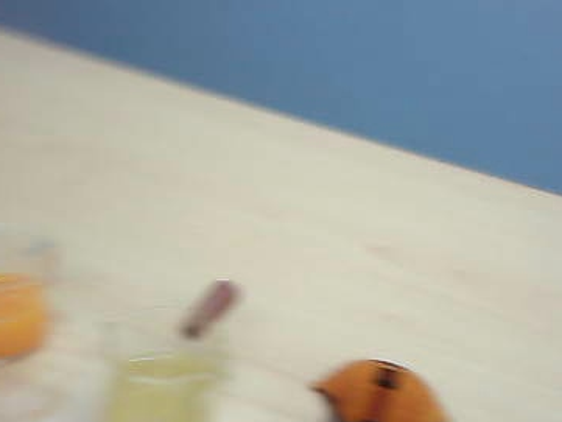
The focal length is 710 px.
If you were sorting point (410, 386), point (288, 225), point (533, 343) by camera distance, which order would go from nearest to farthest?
point (410, 386), point (533, 343), point (288, 225)

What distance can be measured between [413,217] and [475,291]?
0.107 m

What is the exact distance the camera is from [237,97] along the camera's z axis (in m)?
0.769

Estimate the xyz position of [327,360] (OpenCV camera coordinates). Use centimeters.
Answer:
(3.0, 9.8, 45.6)

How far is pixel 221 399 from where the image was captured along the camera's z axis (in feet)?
1.362

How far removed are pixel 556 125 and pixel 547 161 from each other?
37mm

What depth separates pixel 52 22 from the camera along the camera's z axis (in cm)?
80.6

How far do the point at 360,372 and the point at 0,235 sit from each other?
0.953ft

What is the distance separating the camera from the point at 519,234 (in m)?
0.627

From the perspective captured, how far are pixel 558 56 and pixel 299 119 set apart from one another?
0.260m

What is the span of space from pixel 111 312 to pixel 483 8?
1.377 ft

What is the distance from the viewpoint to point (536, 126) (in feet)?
2.211

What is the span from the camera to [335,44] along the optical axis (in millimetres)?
704

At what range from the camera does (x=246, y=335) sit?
1.528 feet

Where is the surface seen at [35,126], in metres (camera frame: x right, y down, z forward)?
(-0.222, -0.075, 0.662)

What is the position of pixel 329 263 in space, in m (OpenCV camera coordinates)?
(0.038, 0.041, 0.548)

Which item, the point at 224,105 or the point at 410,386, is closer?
the point at 410,386

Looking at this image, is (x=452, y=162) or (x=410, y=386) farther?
(x=452, y=162)

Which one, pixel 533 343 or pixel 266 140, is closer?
pixel 533 343

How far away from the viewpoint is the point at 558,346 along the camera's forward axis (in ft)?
1.643

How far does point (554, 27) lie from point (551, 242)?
0.188 metres

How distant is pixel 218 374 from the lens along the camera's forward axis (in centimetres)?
42.2

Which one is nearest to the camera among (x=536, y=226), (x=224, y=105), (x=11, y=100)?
(x=536, y=226)
